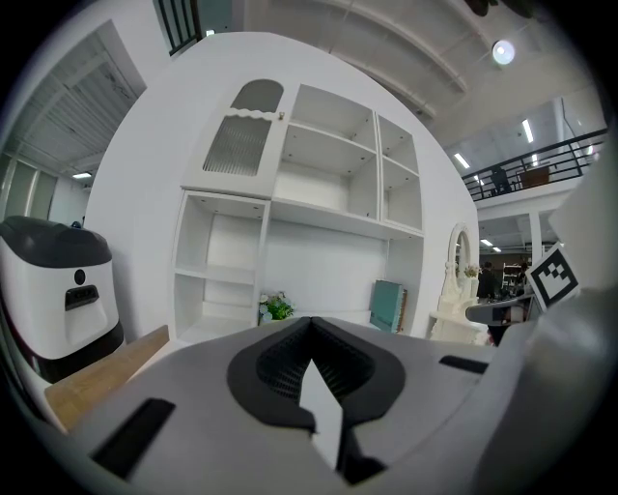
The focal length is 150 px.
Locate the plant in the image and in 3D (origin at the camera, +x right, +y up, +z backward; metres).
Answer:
(276,307), at (-0.130, -0.236, -0.538)

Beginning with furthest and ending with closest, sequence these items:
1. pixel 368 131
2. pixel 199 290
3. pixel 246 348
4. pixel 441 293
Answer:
pixel 441 293, pixel 368 131, pixel 199 290, pixel 246 348

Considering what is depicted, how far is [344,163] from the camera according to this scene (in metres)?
0.65

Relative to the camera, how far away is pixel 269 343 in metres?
0.07

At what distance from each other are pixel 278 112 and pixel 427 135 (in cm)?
168.1

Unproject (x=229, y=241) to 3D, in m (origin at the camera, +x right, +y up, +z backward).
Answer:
(-0.364, 0.029, -0.609)

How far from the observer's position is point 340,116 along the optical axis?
0.64 metres

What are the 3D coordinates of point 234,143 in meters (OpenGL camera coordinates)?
(-0.250, 0.344, -0.391)

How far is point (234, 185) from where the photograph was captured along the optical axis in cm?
38.1

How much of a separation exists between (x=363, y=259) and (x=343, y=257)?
0.420ft

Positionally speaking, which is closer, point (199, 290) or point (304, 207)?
point (304, 207)

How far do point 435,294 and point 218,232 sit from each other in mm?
1600

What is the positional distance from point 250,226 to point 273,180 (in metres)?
0.29

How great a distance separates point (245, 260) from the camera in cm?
62.6

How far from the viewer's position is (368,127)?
0.59 m

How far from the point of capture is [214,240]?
0.59 m

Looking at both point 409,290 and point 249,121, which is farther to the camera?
point 409,290

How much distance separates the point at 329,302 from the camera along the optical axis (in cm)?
72.2
